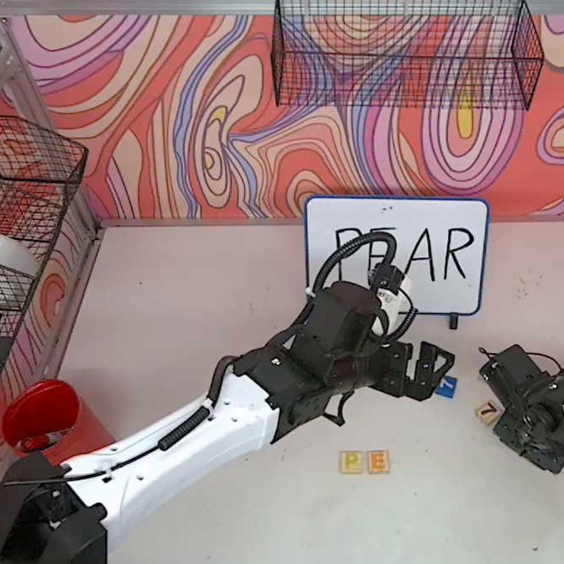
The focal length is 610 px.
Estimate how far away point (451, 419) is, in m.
0.951
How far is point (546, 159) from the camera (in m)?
1.165
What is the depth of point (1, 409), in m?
0.810
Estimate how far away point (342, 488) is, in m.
0.895
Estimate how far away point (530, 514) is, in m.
0.866
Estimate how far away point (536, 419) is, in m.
0.685
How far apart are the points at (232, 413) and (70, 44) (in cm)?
74.1
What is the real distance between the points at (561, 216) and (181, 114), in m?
0.771
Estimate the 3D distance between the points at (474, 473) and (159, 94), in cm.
80.2
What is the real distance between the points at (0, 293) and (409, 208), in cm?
58.5
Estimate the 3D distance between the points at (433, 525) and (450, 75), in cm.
71.0
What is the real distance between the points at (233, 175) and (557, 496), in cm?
79.5
